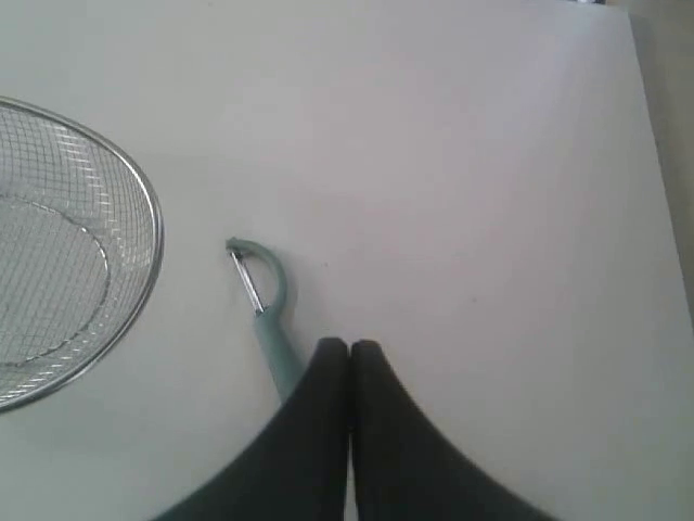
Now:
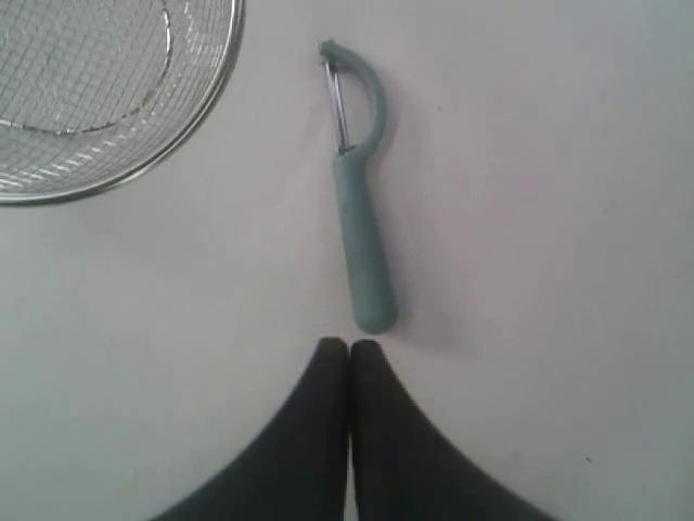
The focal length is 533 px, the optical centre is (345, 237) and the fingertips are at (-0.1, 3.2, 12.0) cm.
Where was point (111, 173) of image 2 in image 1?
[63, 375]
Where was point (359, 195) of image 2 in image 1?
[279, 342]
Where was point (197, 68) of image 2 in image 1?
[132, 280]
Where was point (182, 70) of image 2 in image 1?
[120, 285]
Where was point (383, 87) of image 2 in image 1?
[280, 260]
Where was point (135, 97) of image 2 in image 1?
[83, 317]
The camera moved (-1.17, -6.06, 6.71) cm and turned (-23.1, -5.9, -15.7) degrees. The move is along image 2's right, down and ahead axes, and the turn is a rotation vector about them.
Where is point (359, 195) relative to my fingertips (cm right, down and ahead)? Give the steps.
Match in image 1: (279, 342)
Lens distortion: small
Without the rotation = (279, 342) rotated by (23.1, 5.9, 15.7) degrees = (338, 112)
Shift in y = 112 - 195 = -83 px
Pixels from centre = 112 - 237 = -125 px
Depth = (focal length * move down - pixels from centre * move ahead) / shift = (533 * (-6.06) - (-125) * 6.71) / (-83) = (-3229.98 - (-838.75)) / (-83) = -2391.23 / (-83) = 28.8 cm
Right of the camera = (x - centre x) * depth / focal length = (359 - 345) * 28.8 / 533 = 0.8 cm
Down from the camera = (y - centre y) * depth / focal length = (195 - 237) * 28.8 / 533 = -2.3 cm
Offset = (right, down, depth) - fingertips = (0.8, -2.3, 28.8) - (-0.1, 3.2, 12.0) = (0.9, -5.5, 16.8) cm
Between the fingers? no
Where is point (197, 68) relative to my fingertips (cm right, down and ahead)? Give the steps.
Match in image 1: (132, 280)
Lens distortion: small
Without the rotation = (132, 280) rotated by (23.1, 5.9, 15.7) degrees = (207, 8)
Shift in y = 8 - 68 = -60 px
Pixels from centre = 8 - 237 = -229 px
Depth = (focal length * move down - pixels from centre * move ahead) / shift = (533 * (-6.06) - (-229) * 6.71) / (-60) = (-3229.98 - (-1536.59)) / (-60) = -1693.39 / (-60) = 28.2 cm
Right of the camera = (x - centre x) * depth / focal length = (197 - 345) * 28.2 / 533 = -7.8 cm
Down from the camera = (y - centre y) * depth / focal length = (68 - 237) * 28.2 / 533 = -8.9 cm
Offset = (right, down, depth) - fingertips = (-7.8, -8.9, 28.2) - (-0.1, 3.2, 12.0) = (-7.7, -12.1, 16.2) cm
Between the fingers? no
